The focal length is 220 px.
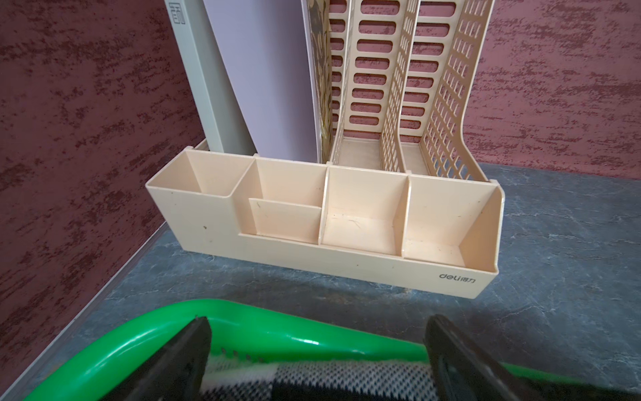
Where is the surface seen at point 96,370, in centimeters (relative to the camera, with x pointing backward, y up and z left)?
(-10.4, -7.4, 10.3)

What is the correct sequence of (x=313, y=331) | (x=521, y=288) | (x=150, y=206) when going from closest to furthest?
(x=313, y=331) < (x=521, y=288) < (x=150, y=206)

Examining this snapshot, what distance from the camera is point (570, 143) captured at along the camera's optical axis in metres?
0.410

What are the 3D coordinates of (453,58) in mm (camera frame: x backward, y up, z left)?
(-339, 199, -205)

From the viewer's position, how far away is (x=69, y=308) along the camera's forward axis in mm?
253

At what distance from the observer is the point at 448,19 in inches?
13.18

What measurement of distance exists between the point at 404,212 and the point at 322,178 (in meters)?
0.089

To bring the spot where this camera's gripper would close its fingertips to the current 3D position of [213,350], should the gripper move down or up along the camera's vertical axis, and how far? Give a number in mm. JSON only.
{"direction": "down", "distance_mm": 25}

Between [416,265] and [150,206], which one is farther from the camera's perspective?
[150,206]

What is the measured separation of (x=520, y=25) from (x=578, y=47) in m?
0.093

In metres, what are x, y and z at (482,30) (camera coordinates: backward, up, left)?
(-0.265, 0.186, -0.194)

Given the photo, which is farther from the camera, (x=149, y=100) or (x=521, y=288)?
(x=149, y=100)

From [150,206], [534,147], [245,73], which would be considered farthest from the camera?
[534,147]

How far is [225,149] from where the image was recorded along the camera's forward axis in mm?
249

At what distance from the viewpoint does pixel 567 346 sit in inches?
7.90

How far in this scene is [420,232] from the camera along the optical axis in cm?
26.8

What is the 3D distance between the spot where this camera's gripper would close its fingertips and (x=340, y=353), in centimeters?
2.8

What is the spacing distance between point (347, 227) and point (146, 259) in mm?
234

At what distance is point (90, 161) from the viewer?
0.831ft

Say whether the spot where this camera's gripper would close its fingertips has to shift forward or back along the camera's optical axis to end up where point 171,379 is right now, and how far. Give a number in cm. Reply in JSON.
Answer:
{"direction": "back", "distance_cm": 2.4}

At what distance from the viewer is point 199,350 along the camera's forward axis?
8.7cm

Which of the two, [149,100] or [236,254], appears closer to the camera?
[236,254]

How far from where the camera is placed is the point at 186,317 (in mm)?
122

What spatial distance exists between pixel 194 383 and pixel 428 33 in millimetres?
465

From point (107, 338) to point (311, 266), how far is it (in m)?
0.161

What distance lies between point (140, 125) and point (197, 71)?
17.1 centimetres

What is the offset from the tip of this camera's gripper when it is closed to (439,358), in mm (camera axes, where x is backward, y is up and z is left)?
(10, -6, -46)
